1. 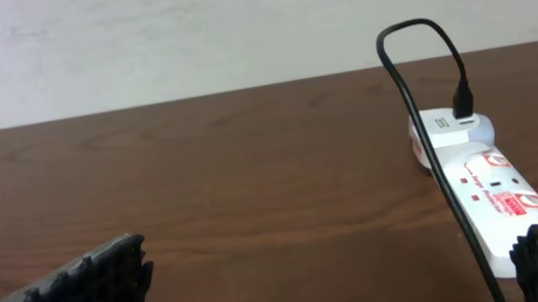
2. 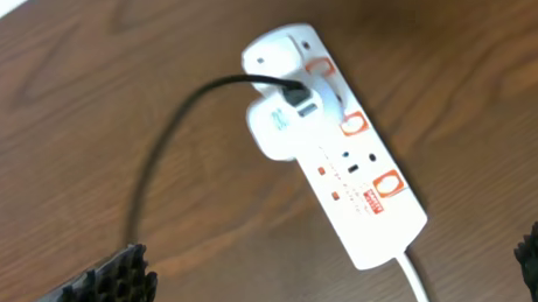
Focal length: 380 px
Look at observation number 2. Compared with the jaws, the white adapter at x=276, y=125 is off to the left.
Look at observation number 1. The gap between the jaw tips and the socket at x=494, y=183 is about 26.3 cm.
